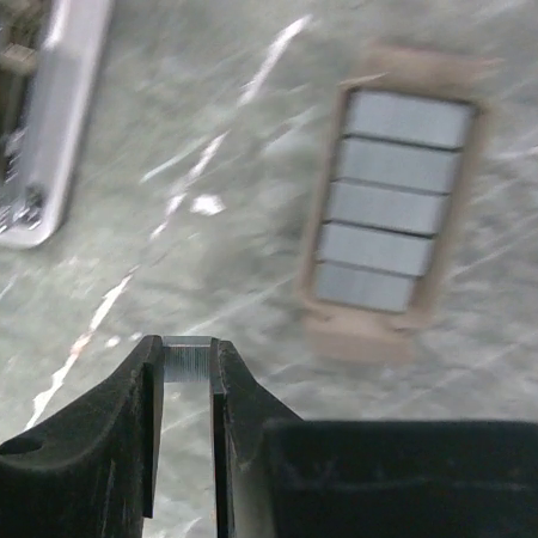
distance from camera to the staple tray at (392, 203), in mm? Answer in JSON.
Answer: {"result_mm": 162}
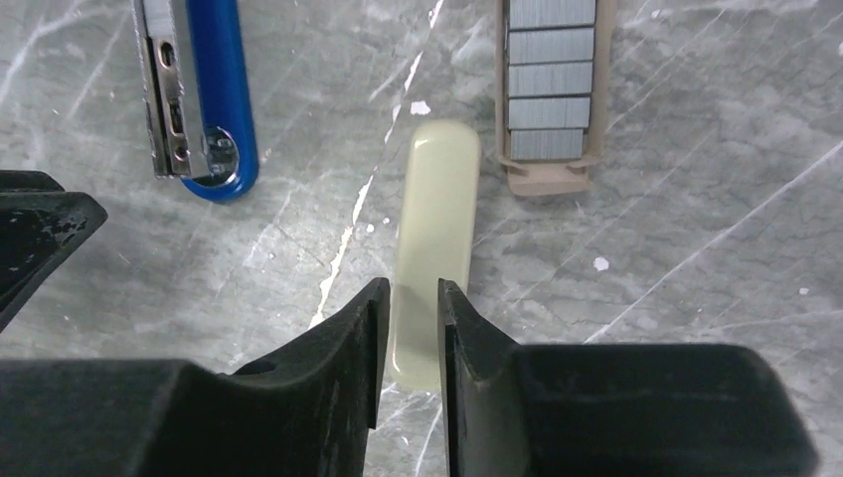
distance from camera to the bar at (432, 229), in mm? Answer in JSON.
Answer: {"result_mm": 160}
